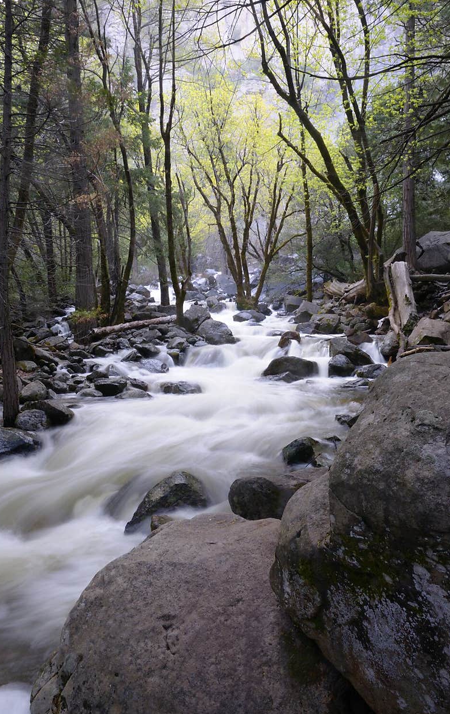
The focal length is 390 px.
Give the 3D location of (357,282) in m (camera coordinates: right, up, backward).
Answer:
(4.92, 2.75, -14.81)

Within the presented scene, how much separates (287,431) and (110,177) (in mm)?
11094

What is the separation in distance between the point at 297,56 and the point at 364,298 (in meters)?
7.28

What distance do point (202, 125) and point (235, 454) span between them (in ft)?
53.7

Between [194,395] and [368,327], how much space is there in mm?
6095

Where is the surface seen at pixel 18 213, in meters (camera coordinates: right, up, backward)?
(-4.00, 2.78, -7.63)

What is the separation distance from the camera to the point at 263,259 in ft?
78.8

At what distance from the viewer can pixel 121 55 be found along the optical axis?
60.4 ft

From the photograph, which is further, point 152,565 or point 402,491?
point 152,565

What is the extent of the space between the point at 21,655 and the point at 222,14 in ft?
14.0

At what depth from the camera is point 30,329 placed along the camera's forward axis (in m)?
13.2

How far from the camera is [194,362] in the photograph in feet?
37.0

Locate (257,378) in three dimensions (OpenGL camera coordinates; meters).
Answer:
(0.79, -0.53, -9.66)

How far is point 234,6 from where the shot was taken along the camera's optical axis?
201cm

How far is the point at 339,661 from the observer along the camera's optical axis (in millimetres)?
1579

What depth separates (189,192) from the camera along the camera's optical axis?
66.4ft

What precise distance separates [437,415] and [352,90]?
10.8 metres

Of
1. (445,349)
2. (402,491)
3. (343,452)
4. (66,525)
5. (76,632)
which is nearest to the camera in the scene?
(402,491)

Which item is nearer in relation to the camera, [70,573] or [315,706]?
[315,706]

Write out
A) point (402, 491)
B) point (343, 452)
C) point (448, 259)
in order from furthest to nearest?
point (448, 259)
point (343, 452)
point (402, 491)

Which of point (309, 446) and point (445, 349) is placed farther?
point (445, 349)

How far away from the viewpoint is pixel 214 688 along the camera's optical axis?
5.51 ft

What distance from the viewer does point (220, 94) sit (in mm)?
16139
